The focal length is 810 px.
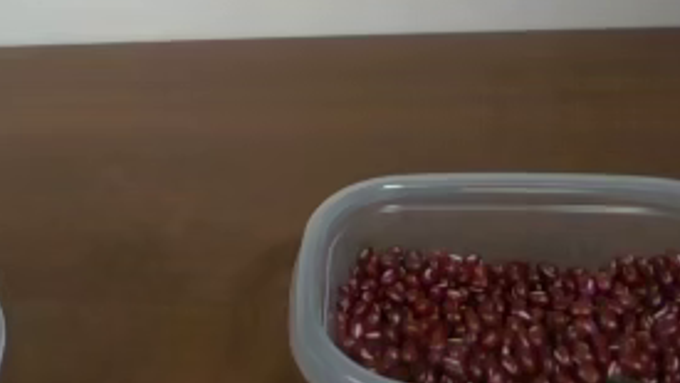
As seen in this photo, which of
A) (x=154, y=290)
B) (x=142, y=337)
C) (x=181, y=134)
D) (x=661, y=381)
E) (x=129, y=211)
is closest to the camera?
(x=661, y=381)

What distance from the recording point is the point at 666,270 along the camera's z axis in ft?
1.034

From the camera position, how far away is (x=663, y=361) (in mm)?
284

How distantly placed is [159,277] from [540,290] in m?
0.176

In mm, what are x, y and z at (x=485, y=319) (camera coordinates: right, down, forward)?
(49, 44, 299)

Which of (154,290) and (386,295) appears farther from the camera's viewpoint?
(154,290)

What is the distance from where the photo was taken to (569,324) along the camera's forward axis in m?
0.298

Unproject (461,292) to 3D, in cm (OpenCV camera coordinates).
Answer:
(4.2, 3.6, 31.0)

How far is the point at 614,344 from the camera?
289 mm

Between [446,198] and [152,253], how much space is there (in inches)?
6.37

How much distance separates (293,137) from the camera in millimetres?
497

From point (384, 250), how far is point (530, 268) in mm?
55

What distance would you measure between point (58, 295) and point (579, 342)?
0.756 feet

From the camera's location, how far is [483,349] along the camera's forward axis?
11.27 inches

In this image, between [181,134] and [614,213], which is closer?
[614,213]

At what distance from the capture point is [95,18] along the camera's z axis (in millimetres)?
616

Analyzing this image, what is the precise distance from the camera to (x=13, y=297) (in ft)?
1.227

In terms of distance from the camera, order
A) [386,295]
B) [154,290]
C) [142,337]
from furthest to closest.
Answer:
[154,290]
[142,337]
[386,295]

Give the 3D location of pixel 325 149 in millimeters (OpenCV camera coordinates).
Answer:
(-11, -26, 485)

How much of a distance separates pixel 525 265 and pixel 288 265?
120mm

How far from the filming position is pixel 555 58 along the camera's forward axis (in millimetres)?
581

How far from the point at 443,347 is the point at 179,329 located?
0.423 ft

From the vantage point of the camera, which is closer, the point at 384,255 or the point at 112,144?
the point at 384,255
